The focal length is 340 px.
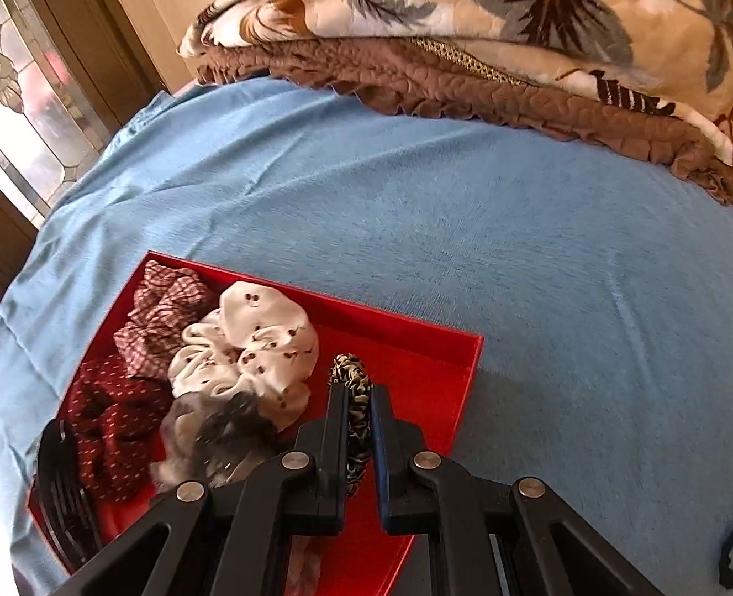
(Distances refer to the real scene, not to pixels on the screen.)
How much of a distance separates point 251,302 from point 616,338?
0.200 meters

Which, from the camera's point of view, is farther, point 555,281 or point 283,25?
point 283,25

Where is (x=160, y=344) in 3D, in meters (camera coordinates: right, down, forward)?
(-0.123, 0.028, 0.175)

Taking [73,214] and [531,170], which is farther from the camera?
[73,214]

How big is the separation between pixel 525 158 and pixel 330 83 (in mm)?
219

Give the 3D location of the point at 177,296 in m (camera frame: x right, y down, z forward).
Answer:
(-0.117, -0.002, 0.186)

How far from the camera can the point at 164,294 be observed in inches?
7.57

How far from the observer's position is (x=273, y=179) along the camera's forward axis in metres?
0.284

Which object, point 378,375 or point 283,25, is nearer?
point 378,375

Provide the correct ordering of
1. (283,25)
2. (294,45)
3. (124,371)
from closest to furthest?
1. (124,371)
2. (283,25)
3. (294,45)

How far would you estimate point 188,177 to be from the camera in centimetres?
31.4

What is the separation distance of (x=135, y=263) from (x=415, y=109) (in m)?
0.316

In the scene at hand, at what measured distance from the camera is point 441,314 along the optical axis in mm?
187

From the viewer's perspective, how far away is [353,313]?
0.532 ft

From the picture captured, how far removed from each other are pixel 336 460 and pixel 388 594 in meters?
0.071

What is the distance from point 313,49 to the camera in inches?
13.48

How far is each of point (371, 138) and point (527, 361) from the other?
0.238 m

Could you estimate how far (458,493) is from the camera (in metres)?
0.065

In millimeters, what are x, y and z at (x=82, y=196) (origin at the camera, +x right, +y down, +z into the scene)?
(-468, -172, 395)

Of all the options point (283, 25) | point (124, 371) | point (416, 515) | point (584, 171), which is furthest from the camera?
point (283, 25)

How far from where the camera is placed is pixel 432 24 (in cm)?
21.8

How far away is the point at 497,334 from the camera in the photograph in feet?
0.571
